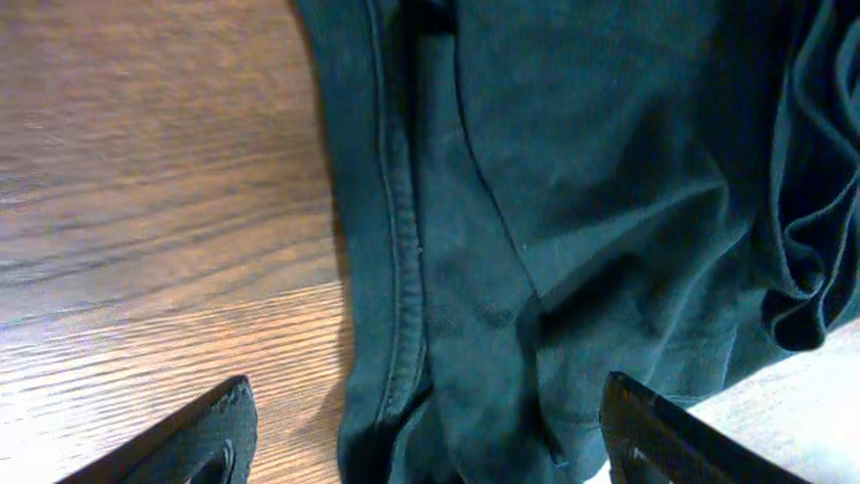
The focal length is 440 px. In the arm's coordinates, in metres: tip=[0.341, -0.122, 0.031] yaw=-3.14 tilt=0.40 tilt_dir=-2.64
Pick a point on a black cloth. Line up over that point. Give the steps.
Black cloth: pixel (593, 148)
Going straight down, the gripper lands at: (381, 321)
Offset right in the picture ≈ 0.072 m
Offset up in the picture ≈ 0.050 m
Picture right, in the arm's axes = (cos(yaw), sin(yaw)) = (cos(-3.14), sin(-3.14)) = (-1.000, -0.002)
Picture up, in the arm's axes = (-sin(yaw), cos(yaw)) = (0.002, -1.000)
Move = offset right × picture right + offset up × picture up = 0.072 × (-1.000, -0.002) + 0.050 × (0.002, -1.000) = (-0.072, -0.050) m
Goal = tip + move = (0.341, -0.122) + (-0.072, -0.050) = (0.269, -0.172) m
Distance to move = √((-0.072)² + (-0.050)²) = 0.088 m
Lined up before moving (within 0.02 m)? 0.088 ≥ 0.02, so no
